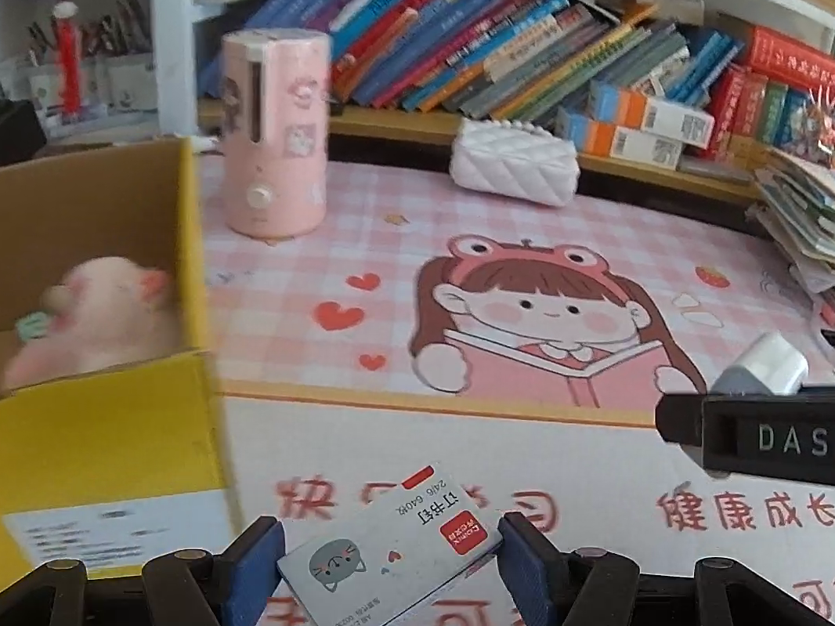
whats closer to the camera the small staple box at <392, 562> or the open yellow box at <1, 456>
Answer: The small staple box.
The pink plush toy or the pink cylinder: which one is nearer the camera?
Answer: The pink plush toy.
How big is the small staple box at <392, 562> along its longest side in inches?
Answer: 1.9 inches.
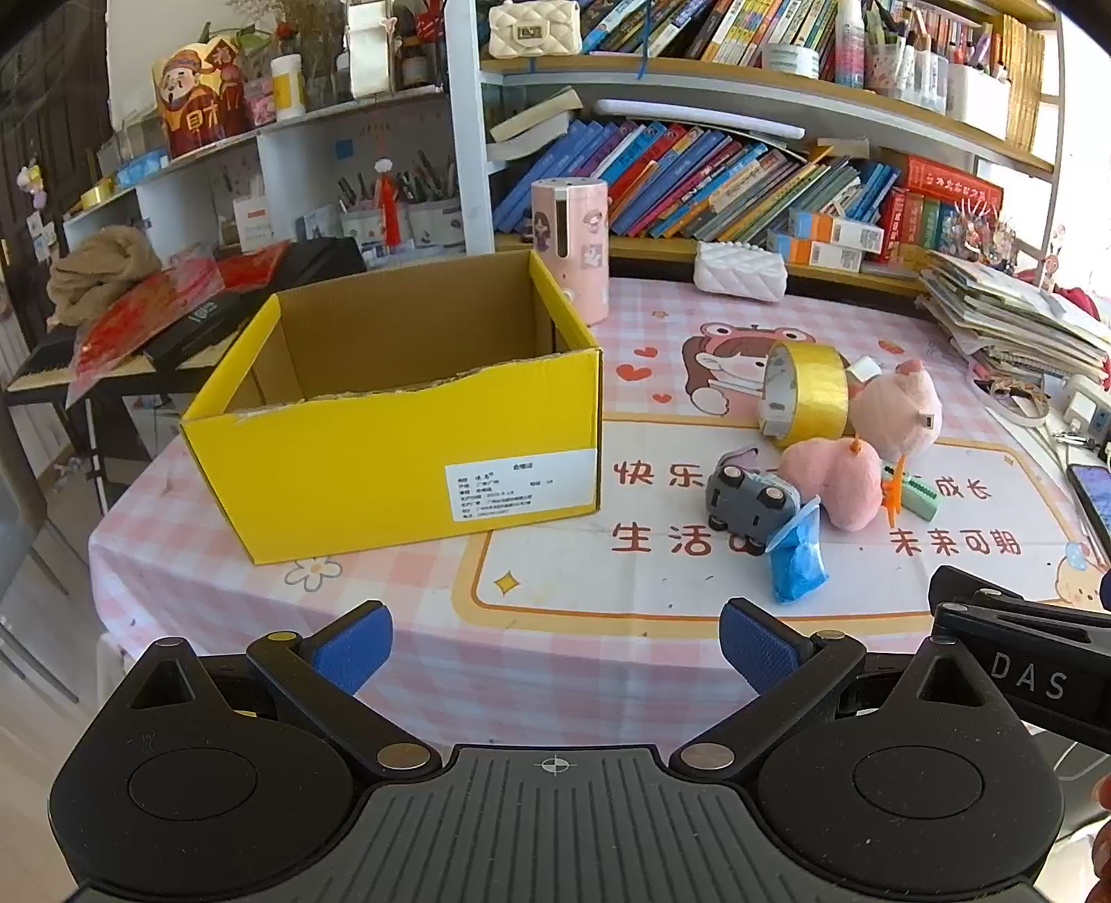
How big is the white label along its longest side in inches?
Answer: 3.5 inches.
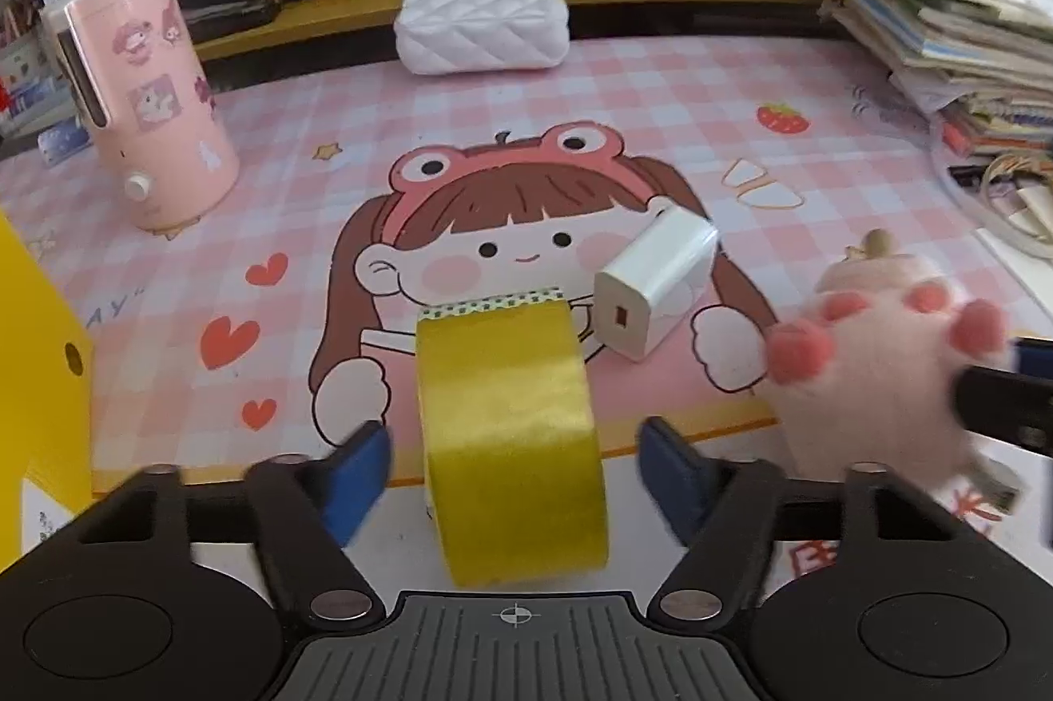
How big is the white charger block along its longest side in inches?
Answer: 2.6 inches.
